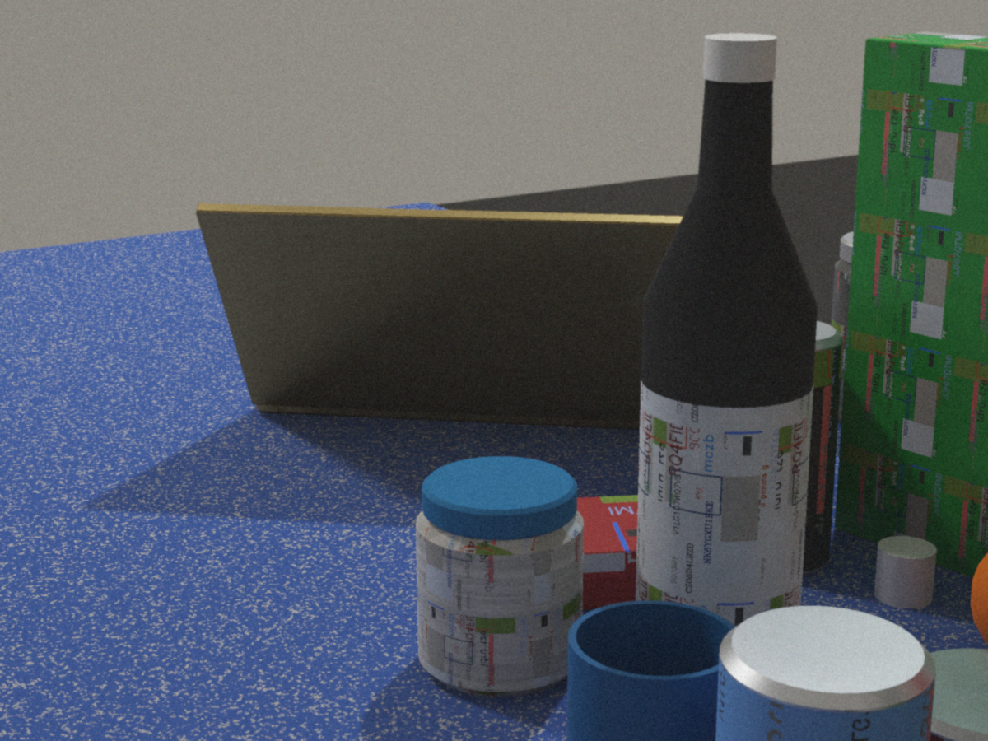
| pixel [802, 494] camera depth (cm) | 72.3 |
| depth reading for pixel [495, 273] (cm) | 101.9 |
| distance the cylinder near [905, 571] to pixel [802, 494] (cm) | 14.9 |
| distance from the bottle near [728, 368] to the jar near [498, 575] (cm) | 14.2 |
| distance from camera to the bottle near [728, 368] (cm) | 68.7 |
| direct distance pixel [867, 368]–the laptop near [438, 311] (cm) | 28.5 |
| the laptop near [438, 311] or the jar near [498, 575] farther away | laptop |
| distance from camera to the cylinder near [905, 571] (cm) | 84.2 |
